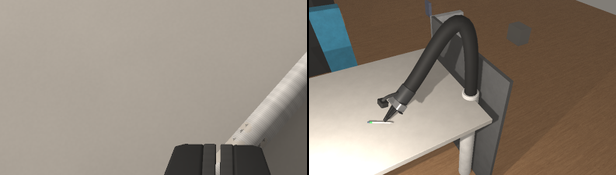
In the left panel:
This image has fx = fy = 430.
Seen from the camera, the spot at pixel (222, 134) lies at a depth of 10.3 cm.
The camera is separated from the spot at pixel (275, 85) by 10.4 cm.
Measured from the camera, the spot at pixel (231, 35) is 11.0 cm away.
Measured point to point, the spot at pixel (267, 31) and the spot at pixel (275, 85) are 1.4 cm apart.
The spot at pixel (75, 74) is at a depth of 11.4 cm.
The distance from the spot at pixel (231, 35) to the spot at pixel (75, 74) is 4.0 cm.
